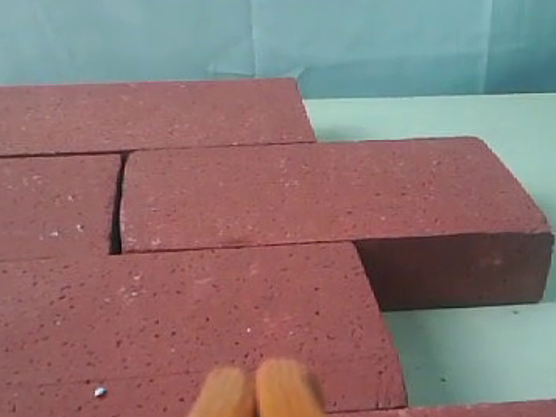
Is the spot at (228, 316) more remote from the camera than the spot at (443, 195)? No
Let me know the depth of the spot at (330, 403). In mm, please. 309 mm
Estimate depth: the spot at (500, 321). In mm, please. 432 mm
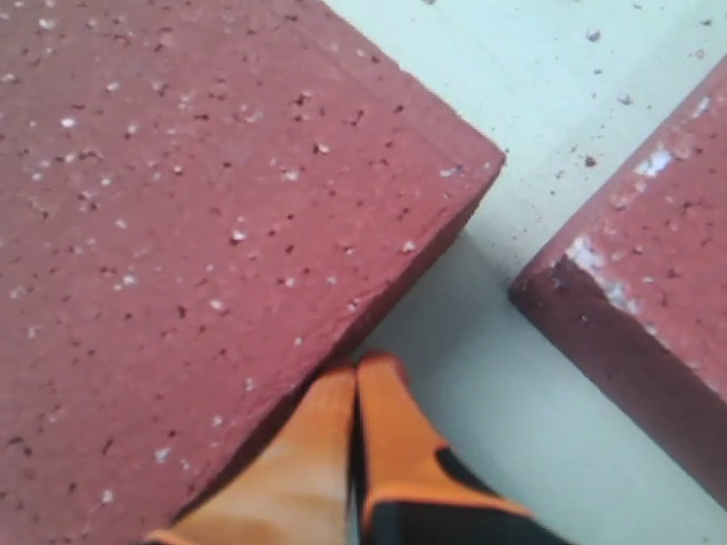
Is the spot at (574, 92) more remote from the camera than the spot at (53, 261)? Yes
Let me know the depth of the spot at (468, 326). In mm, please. 154 mm
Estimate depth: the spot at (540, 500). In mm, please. 143 mm
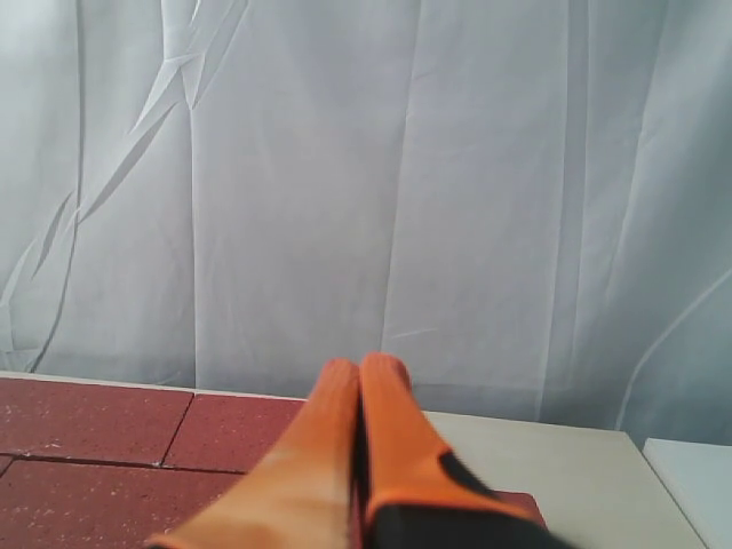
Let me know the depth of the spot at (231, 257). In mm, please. 703 mm
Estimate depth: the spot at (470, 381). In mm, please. 743 mm
